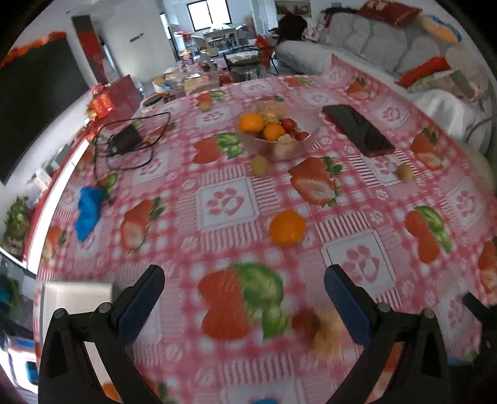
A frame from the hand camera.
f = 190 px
[request] Vertically in the image, from the small red tomato seen at (289, 124) to the orange seen at (287, 227): up or down?
[reply] down
[request] Is the orange seen at (287, 227) narrow enough to fit between fingers with a 0.015 m opening? (yes/no)
[reply] No
[request] left or right: which way does the orange seen at (287, 227) go to reach the dark phone?
[reply] right
[request] Does moving the orange seen at (287, 227) to where the small red tomato seen at (289, 124) is mean moving it farther from the camera or closer to the camera?
[reply] farther
[request] Measured against the dark phone, does the small red tomato seen at (289, 124) sit left or right in the frame?
[reply] left
[request] Which vertical direction in the frame gets the dark phone over to the orange seen at (287, 227)?
[reply] down
